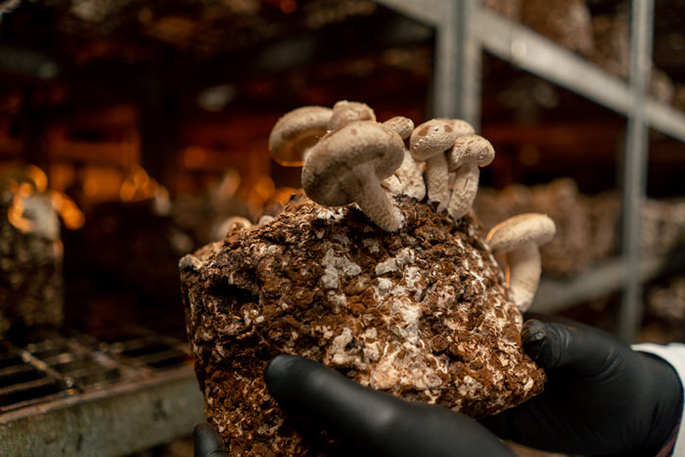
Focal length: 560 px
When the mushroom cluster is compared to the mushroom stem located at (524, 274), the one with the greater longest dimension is the mushroom cluster.
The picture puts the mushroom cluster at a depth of 27 cm.
